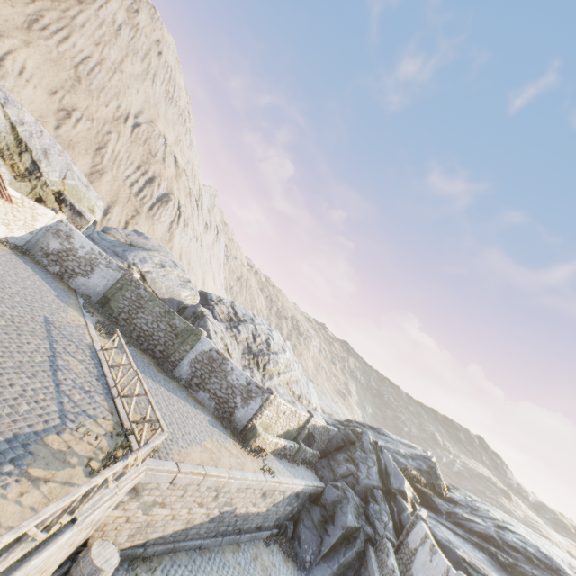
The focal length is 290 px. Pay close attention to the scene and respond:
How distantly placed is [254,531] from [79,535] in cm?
1127

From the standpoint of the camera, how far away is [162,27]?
69375 mm

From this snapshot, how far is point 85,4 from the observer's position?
4672 cm

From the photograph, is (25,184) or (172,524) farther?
(25,184)

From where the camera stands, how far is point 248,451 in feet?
52.0

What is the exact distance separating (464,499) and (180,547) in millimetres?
26777

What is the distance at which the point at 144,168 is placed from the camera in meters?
48.2

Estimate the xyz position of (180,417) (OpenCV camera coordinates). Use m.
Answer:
(-5.16, 6.20, 13.82)

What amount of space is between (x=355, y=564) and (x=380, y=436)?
558 inches

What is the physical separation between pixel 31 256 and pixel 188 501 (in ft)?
56.5

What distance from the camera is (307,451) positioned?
21.8 m

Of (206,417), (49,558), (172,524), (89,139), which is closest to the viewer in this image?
(49,558)

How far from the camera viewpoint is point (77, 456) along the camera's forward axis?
7.65 metres

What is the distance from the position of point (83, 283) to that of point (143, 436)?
13.8 meters

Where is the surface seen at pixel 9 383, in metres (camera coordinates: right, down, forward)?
(-7.87, 2.71, 8.14)

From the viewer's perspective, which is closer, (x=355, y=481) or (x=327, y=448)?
(x=355, y=481)

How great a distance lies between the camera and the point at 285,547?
54.6 ft

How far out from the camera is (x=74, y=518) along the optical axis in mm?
6113

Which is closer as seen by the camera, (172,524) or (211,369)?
(172,524)

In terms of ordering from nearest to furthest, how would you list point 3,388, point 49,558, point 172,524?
point 49,558 → point 3,388 → point 172,524

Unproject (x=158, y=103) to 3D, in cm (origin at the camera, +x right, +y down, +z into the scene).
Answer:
(-2808, -4022, 6262)

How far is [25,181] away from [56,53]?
36.4m

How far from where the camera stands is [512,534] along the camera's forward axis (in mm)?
22609
